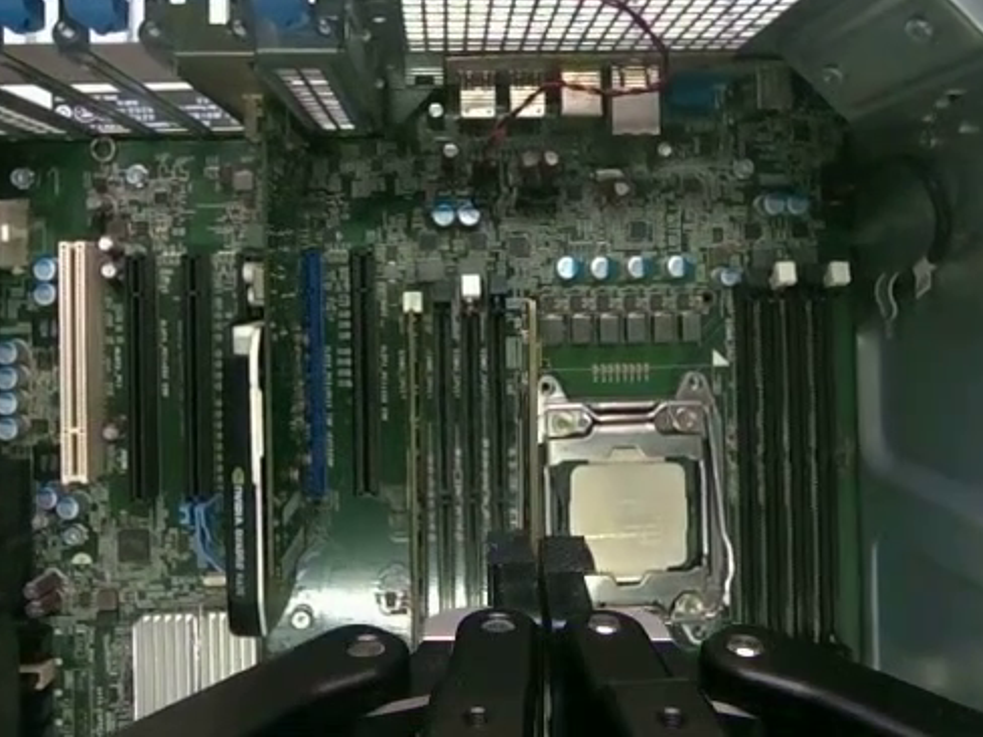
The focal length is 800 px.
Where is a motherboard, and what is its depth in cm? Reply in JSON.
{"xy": [301, 369], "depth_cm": 26.5}
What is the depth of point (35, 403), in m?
0.290
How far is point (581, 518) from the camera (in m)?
0.292
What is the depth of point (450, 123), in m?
0.300
